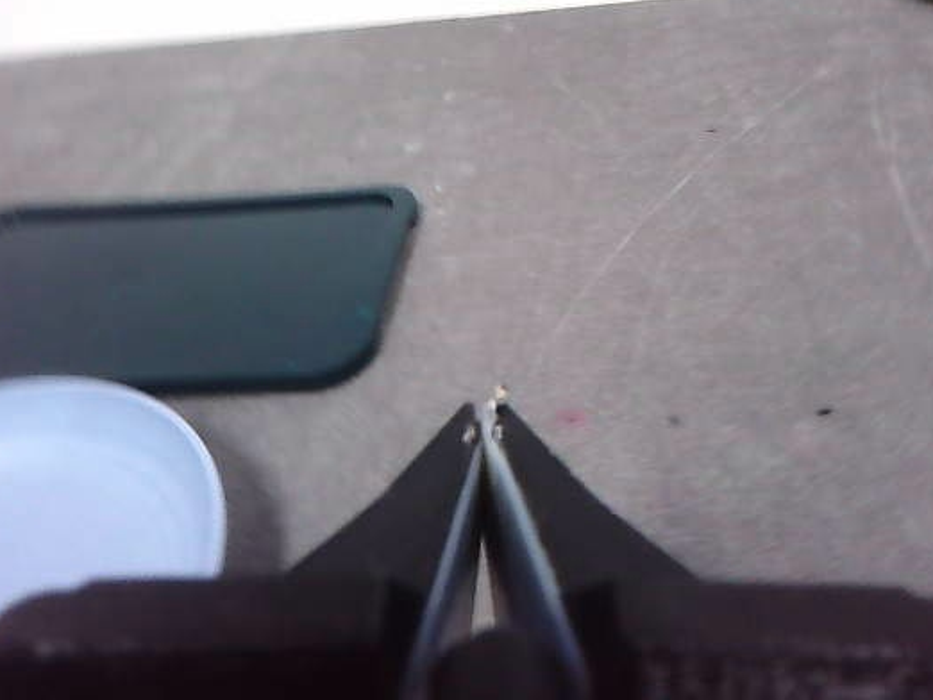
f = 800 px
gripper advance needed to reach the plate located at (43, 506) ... 5.6 inches.
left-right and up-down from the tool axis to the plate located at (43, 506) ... Left by 6.4 inches; down by 4.6 inches.
